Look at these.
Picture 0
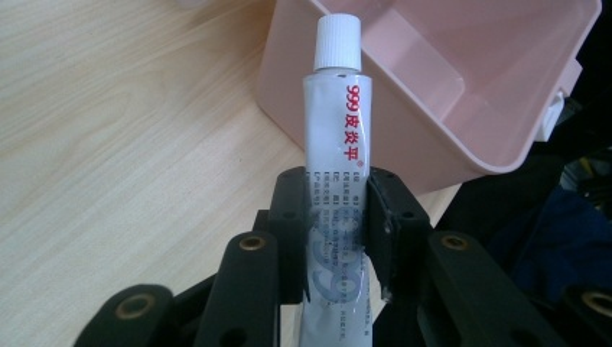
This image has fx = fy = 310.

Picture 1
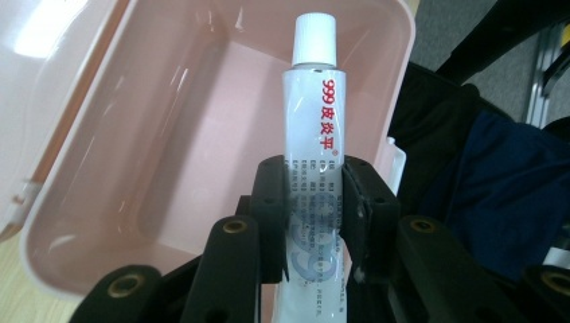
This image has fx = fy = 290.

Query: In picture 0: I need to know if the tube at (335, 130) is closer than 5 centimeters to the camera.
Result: No
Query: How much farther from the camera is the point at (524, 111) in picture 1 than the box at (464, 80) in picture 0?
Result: 76.6 centimeters
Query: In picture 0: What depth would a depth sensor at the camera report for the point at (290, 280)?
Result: Roughly 7.9 centimeters
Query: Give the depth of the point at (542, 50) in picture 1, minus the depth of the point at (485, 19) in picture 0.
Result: 84.3 centimeters
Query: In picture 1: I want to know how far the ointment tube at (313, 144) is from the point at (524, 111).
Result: Roughly 137.5 centimeters
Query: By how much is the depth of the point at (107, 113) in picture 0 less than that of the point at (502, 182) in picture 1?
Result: 11.2 centimeters
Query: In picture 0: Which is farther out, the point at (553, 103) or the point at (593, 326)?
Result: The point at (553, 103)
